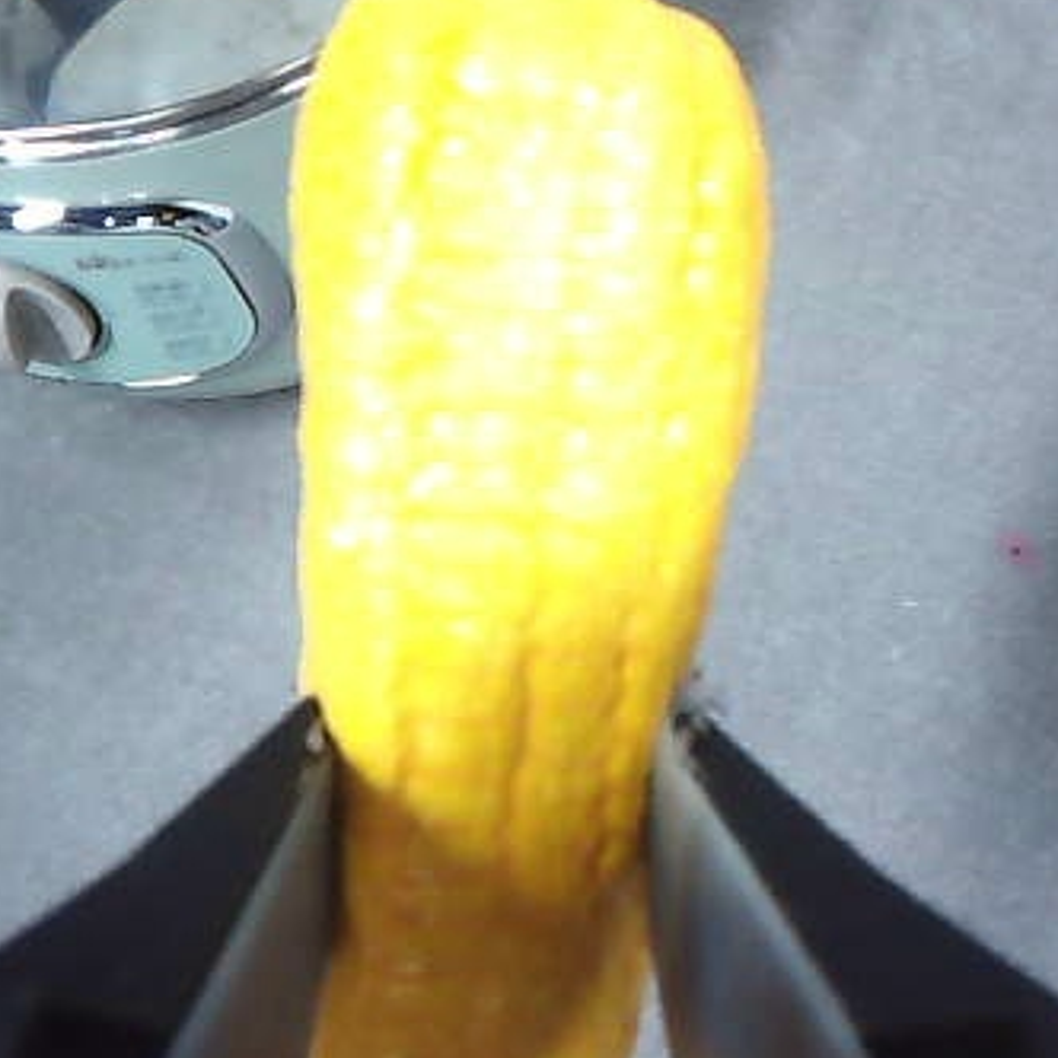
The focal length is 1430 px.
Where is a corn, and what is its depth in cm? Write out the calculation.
Location: (530, 173)
Opposite edges: (299, 570), (710, 571)
Apparent size = √((710 − 299)² + (571 − 570)²) = 411 px
True size ≈ 3.3 cm
Depth = focal length × true size ÷ apparent size = 1430 × 3.3 ÷ 411 = 11.5 cm
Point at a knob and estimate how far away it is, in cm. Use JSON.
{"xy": [20, 317], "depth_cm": 35.9}
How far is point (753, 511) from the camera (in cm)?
40.7
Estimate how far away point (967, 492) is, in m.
0.40
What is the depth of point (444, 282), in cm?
10.6
